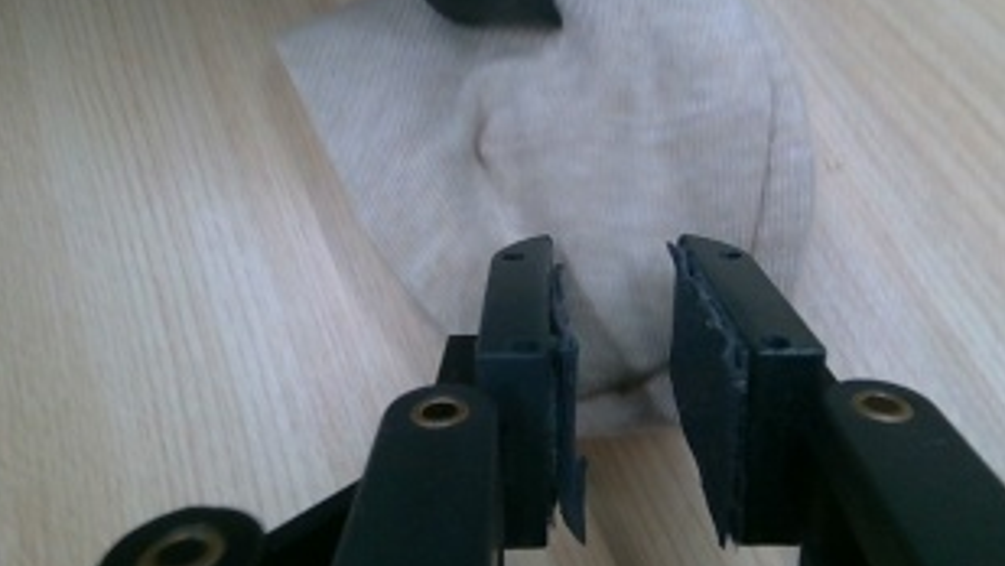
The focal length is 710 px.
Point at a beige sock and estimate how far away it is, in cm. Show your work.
Pixel: (606, 131)
Edge pixels: (394, 267), (793, 77)
Size in pixels = sqrt((793 - 394)^2 + (267 - 77)^2) = 442 px
Actual size ≈ 6.5 cm
Distance = focal length * actual size / size in pixels = 710 * 6.5 / 442 = 10.4 cm
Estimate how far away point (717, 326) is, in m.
0.073
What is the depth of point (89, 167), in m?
0.142
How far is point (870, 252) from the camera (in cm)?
12.6
